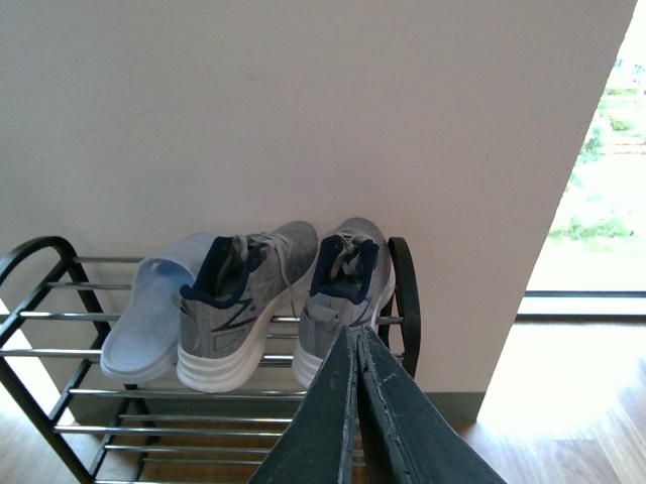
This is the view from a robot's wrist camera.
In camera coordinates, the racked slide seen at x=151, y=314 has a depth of 480 millimetres.
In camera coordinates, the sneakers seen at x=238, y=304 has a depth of 386 millimetres.
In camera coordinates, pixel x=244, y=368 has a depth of 407 millimetres.
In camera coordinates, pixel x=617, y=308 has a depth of 1293 millimetres.
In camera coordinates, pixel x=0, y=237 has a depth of 618 millimetres.
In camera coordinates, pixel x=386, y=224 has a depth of 599 millimetres.
